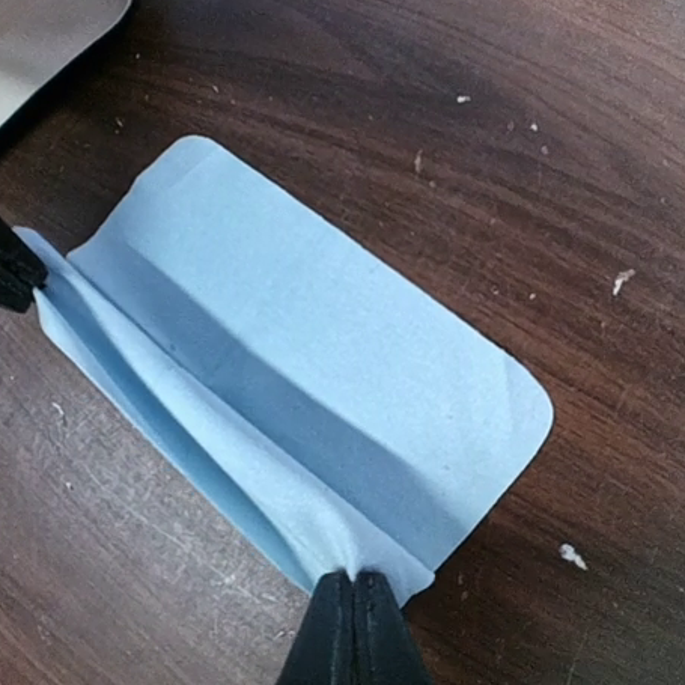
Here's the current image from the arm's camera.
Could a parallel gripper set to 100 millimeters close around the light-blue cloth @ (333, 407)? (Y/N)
Y.
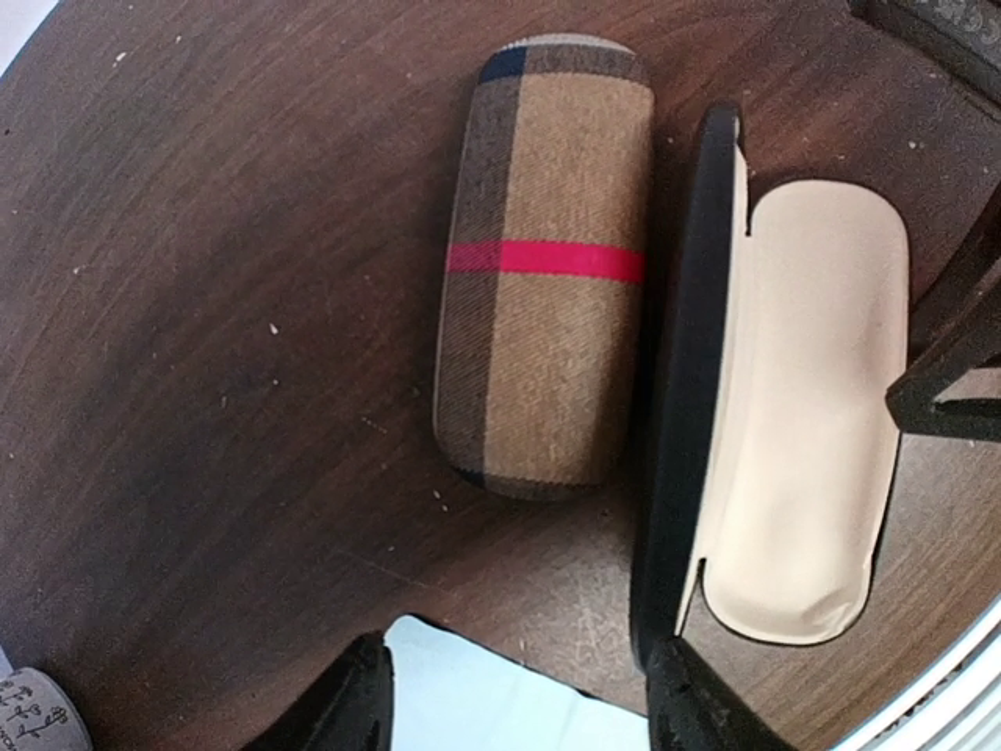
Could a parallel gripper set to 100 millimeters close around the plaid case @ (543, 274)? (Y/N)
Y.
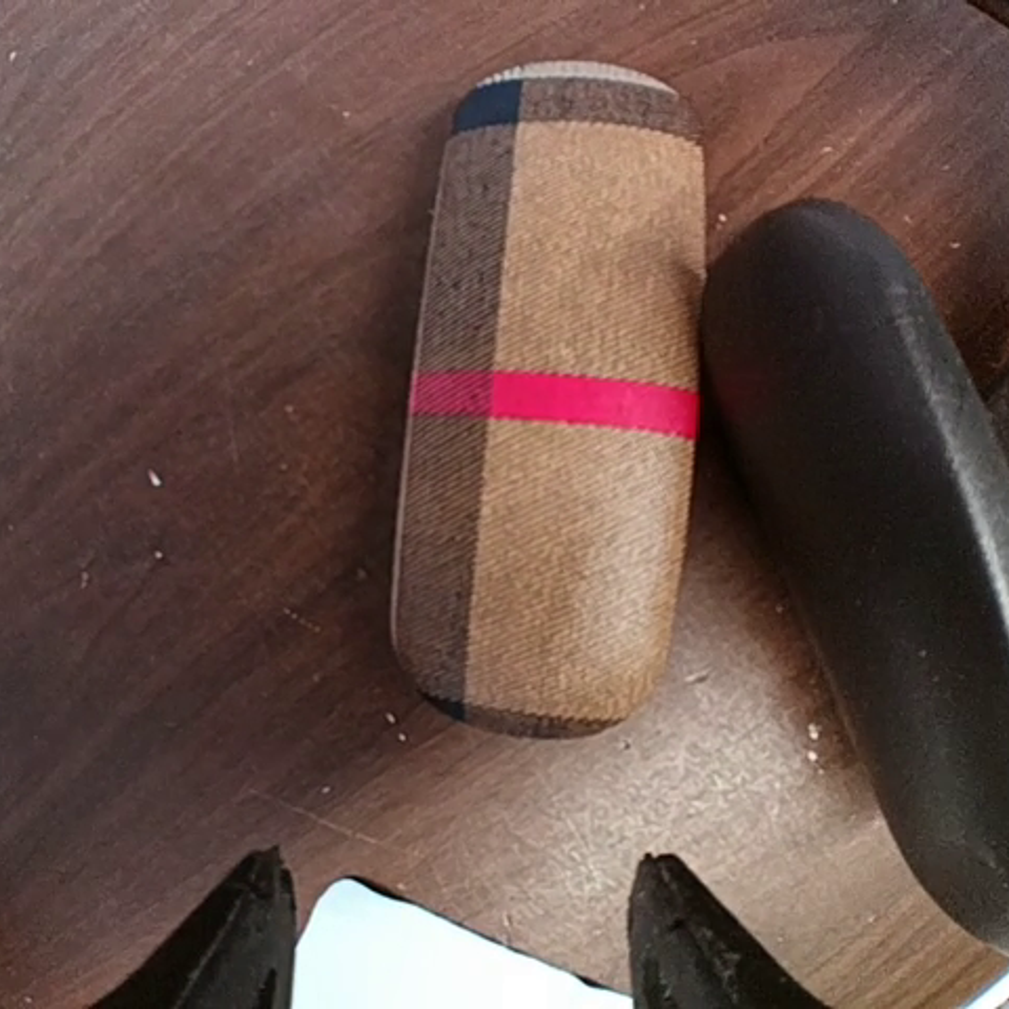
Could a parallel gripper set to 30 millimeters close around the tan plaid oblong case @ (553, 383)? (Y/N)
N.
